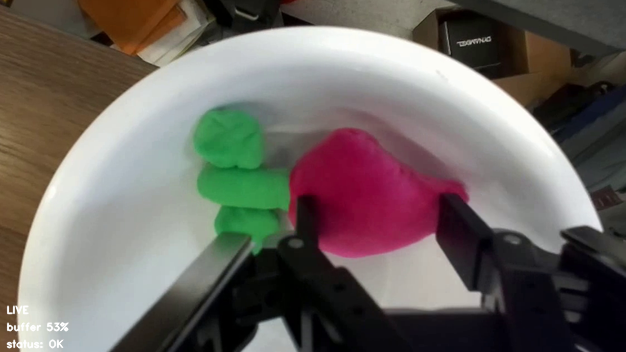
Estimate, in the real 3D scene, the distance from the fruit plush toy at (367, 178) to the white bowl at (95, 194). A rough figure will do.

The distance is about 4 inches.

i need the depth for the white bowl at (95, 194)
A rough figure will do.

Roughly 7 inches.

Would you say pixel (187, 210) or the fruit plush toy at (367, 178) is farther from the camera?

Pixel (187, 210).

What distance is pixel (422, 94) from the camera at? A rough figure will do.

Roughly 6 inches.

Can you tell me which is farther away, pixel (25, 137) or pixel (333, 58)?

The more distant is pixel (25, 137).

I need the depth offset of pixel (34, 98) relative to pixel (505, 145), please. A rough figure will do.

About 3 inches.

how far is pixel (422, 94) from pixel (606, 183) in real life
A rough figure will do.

Somewhere around 27 inches.

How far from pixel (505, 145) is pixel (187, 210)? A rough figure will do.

That's roughly 6 inches.

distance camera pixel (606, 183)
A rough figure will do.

Depth: 26 inches.

